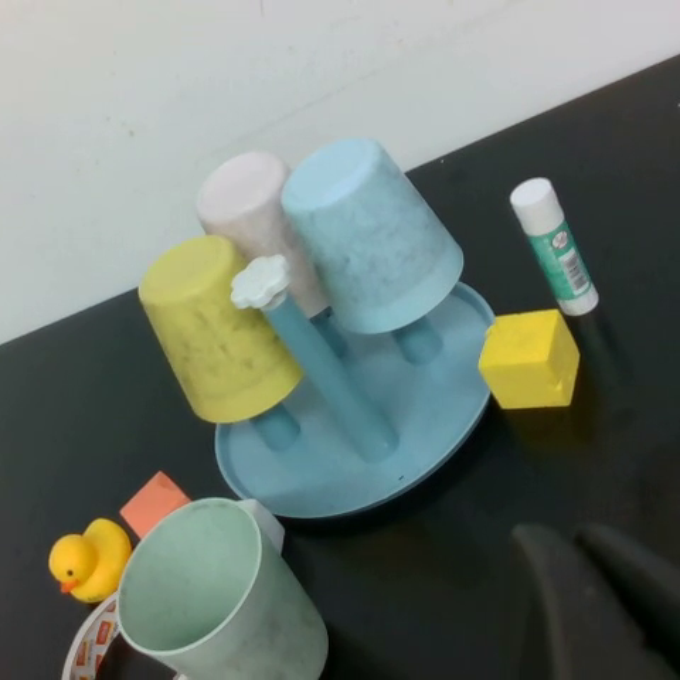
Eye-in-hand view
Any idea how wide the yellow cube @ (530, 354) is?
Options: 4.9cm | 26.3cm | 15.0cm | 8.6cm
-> 4.9cm
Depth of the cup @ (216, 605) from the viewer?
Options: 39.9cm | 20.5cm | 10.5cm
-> 39.9cm
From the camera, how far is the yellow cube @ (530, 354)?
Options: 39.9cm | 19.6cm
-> 39.9cm
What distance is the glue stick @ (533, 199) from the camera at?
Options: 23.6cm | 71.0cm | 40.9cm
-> 40.9cm
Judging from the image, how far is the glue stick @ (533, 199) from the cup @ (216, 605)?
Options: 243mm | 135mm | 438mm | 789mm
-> 243mm
